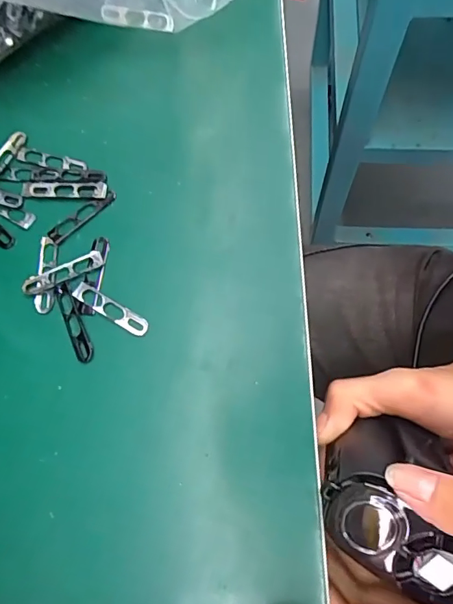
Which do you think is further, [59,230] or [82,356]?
[59,230]

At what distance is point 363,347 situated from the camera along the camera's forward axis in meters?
0.400

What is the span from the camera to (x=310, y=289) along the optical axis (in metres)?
0.421

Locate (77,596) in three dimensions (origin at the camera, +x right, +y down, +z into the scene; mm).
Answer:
(-66, 130, 201)

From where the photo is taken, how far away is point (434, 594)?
18.6 cm

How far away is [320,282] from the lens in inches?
16.57

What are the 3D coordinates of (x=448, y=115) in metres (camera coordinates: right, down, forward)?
(0.318, -0.266, 0.654)

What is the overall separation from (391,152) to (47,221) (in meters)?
0.553

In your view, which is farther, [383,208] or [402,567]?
[383,208]

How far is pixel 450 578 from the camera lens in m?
0.184

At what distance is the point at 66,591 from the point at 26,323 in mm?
127

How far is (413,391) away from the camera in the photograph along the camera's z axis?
226 mm

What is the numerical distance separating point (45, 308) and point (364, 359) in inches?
10.80

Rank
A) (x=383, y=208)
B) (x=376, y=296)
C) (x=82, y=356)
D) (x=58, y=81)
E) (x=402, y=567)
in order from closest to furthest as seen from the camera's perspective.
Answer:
(x=402, y=567) → (x=82, y=356) → (x=58, y=81) → (x=376, y=296) → (x=383, y=208)

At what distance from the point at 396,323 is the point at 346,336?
43mm

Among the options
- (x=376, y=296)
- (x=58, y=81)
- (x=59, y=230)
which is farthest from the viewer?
(x=376, y=296)

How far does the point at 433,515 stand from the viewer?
174mm

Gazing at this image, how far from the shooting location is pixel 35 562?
20.4 cm

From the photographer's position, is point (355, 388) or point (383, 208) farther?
point (383, 208)

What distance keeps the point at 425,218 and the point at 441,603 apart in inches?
39.64

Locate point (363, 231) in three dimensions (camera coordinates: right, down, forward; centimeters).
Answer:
(28.0, -14.4, 93.7)

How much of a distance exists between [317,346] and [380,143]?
37.8 centimetres

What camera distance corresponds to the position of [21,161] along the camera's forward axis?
0.270 metres
